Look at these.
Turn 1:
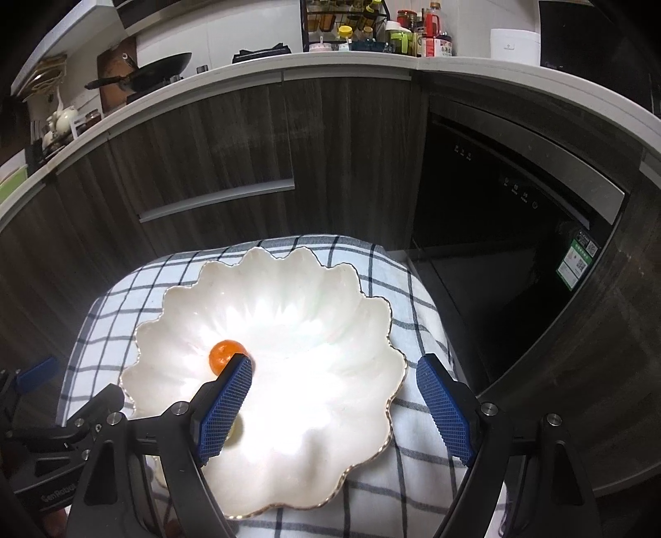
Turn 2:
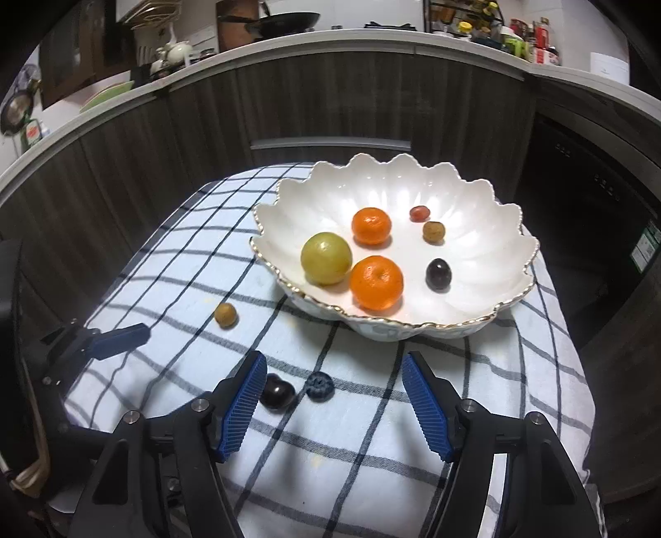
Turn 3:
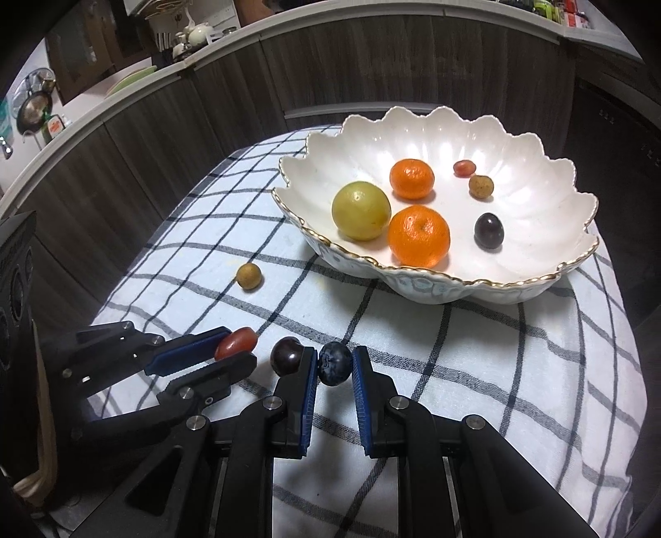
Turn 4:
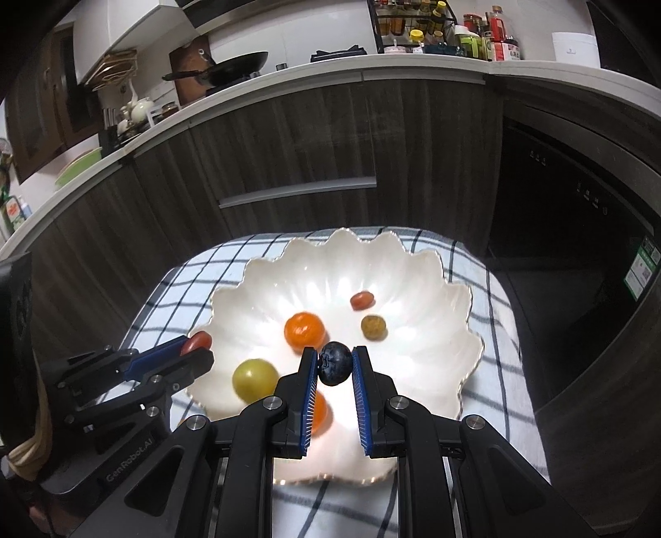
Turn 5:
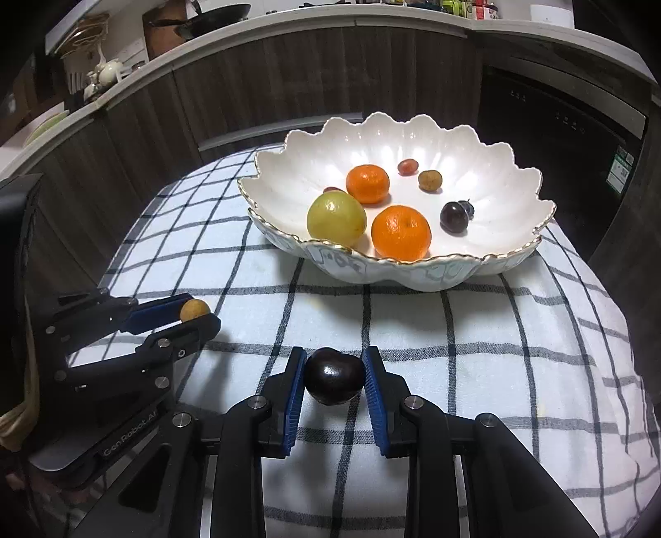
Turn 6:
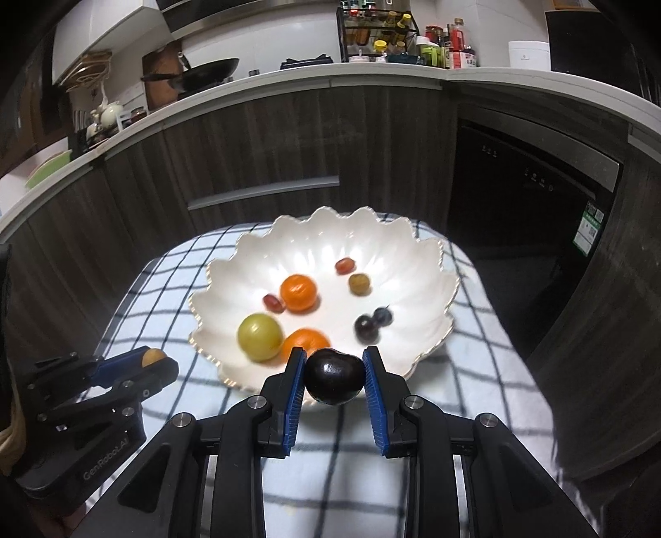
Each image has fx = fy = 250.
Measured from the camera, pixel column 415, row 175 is 808 mm away.
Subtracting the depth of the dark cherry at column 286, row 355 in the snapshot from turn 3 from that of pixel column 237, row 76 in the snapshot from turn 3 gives 519 mm.
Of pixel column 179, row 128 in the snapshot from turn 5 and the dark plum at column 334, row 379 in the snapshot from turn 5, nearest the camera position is the dark plum at column 334, row 379 in the snapshot from turn 5.
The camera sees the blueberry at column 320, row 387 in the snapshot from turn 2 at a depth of 174 mm.
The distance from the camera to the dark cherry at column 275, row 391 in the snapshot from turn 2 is 165 mm.
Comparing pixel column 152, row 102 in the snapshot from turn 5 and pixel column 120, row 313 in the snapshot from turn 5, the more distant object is pixel column 152, row 102 in the snapshot from turn 5.
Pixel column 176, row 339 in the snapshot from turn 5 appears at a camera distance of 118 mm.
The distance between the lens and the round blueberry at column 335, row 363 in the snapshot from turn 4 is 110 mm.
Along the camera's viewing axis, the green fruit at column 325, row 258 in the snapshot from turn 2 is 218 mm out.
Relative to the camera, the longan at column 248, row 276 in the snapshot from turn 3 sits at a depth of 206 mm.
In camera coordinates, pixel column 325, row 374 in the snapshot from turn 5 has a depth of 103 mm.
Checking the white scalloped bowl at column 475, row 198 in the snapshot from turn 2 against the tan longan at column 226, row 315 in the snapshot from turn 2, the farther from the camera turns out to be the white scalloped bowl.
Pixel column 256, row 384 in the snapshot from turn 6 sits 209 mm from the camera.
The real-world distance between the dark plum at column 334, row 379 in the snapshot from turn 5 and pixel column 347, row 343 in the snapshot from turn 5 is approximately 67 mm.
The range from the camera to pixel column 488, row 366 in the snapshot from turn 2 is 177 mm.
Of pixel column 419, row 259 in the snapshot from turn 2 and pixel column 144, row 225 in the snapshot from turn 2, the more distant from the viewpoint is pixel column 144, row 225 in the snapshot from turn 2.
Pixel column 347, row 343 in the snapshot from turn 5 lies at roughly 169 mm from the camera.
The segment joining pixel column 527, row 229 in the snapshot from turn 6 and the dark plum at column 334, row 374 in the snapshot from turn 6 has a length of 569 mm.
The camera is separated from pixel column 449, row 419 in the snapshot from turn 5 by 67 mm.
